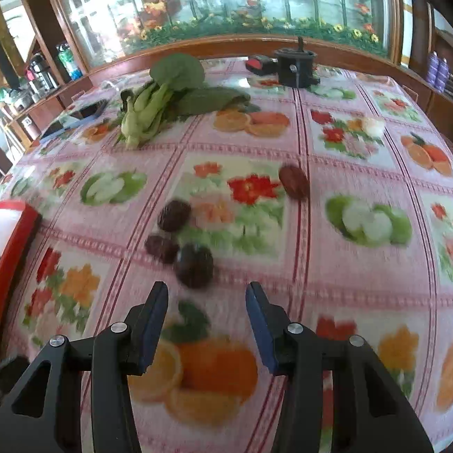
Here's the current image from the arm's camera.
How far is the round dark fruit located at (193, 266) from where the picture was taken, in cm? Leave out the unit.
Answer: 11.7
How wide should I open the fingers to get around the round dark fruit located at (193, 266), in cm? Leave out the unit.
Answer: 2.2
